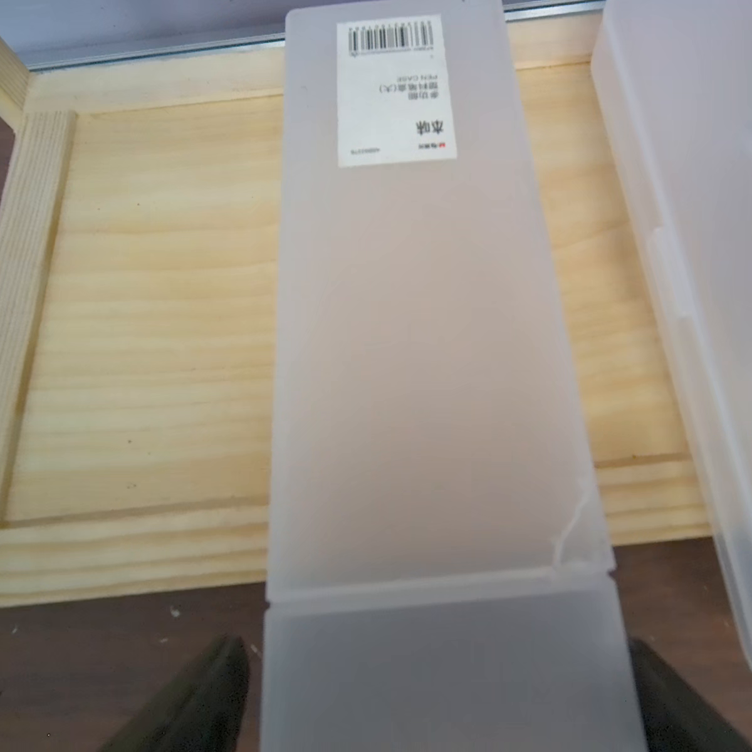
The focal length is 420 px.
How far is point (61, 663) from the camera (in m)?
0.128
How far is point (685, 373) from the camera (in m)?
0.116
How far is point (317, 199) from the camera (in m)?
0.117
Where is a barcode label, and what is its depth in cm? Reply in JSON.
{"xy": [391, 37], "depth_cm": 13.2}
